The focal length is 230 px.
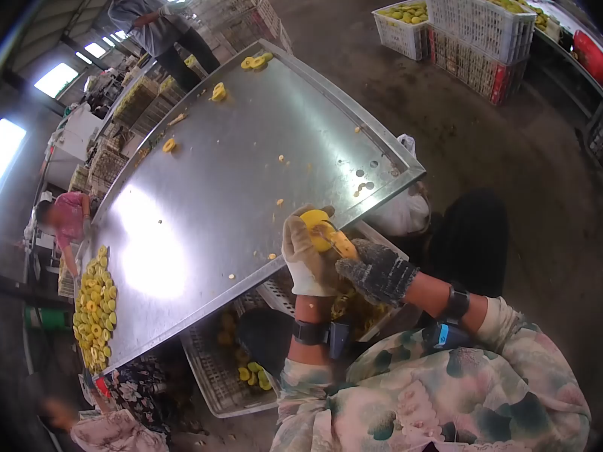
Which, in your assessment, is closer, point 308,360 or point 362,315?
point 308,360

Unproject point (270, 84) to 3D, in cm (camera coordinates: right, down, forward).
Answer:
(-11.6, -51.4, 71.9)

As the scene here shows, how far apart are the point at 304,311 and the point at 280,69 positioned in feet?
2.703

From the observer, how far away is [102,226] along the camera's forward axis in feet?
3.419

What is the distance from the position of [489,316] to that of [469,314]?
0.118 ft

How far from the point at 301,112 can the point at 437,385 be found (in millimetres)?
685

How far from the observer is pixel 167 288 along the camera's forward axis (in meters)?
0.653

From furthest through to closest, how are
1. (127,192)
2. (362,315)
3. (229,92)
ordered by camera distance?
(127,192) > (229,92) > (362,315)

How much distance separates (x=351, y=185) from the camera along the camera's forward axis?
1.626ft

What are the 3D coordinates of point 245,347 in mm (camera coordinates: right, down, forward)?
(-129, 275, 466)

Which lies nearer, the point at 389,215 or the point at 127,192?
the point at 389,215

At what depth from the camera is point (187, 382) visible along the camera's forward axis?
865mm

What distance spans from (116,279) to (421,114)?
1585 mm

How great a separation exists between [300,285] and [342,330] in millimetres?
90

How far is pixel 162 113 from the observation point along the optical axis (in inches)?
68.19

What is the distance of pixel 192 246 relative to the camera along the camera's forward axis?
2.136 ft

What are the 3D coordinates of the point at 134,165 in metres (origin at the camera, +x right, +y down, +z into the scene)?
(-0.928, -0.340, 1.006)

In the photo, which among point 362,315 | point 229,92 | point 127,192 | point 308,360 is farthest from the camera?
point 127,192

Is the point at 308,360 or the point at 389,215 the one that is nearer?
the point at 308,360

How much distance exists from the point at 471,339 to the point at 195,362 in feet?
2.799

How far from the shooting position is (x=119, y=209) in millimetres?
953

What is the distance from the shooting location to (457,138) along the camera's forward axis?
754mm

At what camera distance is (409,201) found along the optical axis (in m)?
0.579
